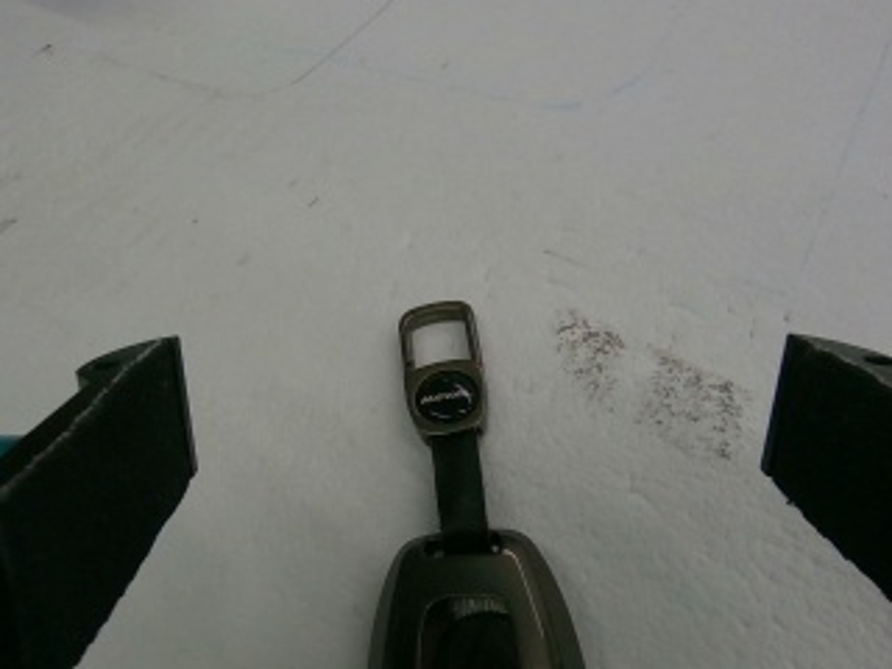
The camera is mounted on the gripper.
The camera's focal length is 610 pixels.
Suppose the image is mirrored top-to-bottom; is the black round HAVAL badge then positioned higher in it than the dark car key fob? no
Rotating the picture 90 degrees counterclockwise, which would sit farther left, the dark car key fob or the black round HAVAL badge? the black round HAVAL badge
